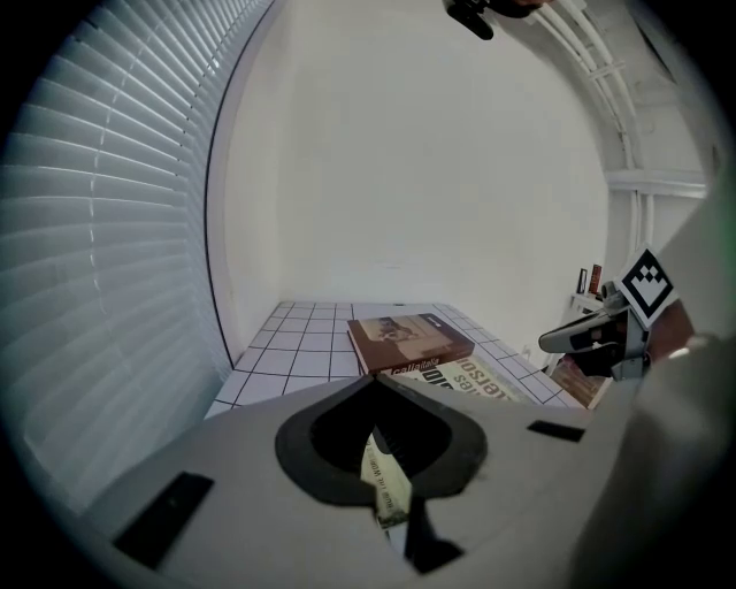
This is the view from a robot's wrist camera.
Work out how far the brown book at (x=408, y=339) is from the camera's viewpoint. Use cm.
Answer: Roughly 33.1 cm
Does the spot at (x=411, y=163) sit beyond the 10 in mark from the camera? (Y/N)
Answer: Y
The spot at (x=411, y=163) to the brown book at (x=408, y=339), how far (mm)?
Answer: Roughly 517 mm
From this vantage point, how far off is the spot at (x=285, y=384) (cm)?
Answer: Roughly 23.4 cm
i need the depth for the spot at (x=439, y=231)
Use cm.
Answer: Roughly 54.4 cm
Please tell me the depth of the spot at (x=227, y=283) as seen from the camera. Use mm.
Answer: Roughly 239 mm
